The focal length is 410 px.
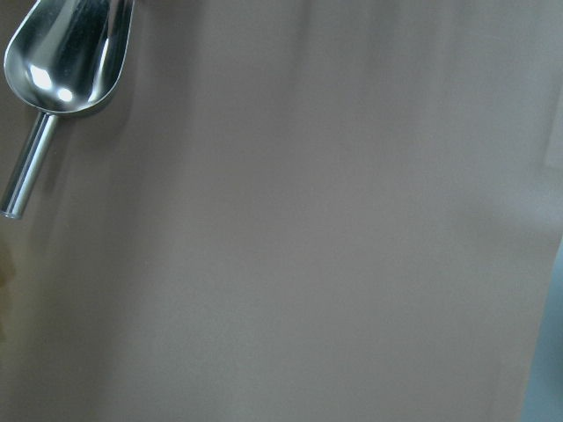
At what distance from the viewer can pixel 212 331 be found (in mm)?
409

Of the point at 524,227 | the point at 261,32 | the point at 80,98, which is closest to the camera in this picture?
the point at 80,98

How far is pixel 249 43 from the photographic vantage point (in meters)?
0.396

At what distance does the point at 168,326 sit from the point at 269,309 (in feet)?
0.336

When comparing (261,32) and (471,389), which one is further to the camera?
(471,389)

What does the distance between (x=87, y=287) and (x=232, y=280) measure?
0.142 metres

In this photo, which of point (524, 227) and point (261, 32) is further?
point (524, 227)

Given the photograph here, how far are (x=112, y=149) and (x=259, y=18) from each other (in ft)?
0.629

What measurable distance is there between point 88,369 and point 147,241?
0.142 meters

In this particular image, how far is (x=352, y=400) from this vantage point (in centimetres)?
42.1

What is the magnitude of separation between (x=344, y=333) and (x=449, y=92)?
0.267m

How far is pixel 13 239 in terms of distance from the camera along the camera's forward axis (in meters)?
0.393

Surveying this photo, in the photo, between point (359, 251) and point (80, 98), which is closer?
point (80, 98)

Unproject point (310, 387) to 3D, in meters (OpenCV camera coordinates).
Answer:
(0.028, 0.183, 0.418)

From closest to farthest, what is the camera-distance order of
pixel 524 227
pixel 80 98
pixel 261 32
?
1. pixel 80 98
2. pixel 261 32
3. pixel 524 227

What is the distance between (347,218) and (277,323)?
0.128 m

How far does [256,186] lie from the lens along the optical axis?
1.326 feet

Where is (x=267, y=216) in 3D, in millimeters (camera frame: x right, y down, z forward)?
(-15, 7, 406)

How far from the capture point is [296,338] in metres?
0.414

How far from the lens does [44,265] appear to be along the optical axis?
39.6 cm

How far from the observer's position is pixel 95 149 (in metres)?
0.393

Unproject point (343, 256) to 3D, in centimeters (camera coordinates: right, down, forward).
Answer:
(6.2, 4.7, 41.3)

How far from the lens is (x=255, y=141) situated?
1.318ft
